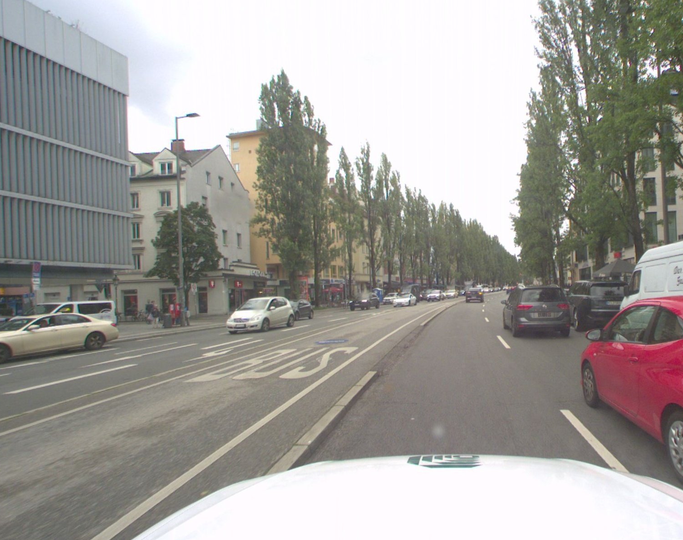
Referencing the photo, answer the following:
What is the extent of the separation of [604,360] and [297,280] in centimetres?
4531

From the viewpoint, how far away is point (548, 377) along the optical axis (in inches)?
267

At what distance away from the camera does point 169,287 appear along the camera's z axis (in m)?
51.9

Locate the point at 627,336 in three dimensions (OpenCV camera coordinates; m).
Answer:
(2.99, 0.68, 4.05)

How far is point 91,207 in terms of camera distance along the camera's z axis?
35.8 meters

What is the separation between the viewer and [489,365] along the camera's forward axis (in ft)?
27.1

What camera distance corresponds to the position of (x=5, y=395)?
936 centimetres

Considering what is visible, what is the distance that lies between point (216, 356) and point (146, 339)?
11032mm

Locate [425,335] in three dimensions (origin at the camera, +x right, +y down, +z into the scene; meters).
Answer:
(2.90, 2.15, 14.32)

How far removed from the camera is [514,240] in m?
53.4

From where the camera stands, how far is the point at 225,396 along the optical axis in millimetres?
6678

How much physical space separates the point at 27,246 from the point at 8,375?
2250 centimetres

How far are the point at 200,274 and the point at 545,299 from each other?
39279 millimetres

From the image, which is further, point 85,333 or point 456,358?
point 85,333

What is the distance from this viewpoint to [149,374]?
10446 mm

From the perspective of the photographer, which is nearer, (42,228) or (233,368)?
(233,368)

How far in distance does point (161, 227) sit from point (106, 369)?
119 ft

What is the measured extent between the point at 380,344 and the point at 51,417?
7.14 metres

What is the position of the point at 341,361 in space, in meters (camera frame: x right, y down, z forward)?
(0.08, 1.84, 9.10)

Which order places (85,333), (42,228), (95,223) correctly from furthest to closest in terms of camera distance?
(95,223) → (42,228) → (85,333)

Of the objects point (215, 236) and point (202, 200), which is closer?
point (215, 236)

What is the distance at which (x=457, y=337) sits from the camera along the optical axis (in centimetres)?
1343

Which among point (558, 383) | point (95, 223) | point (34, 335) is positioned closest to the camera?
point (558, 383)
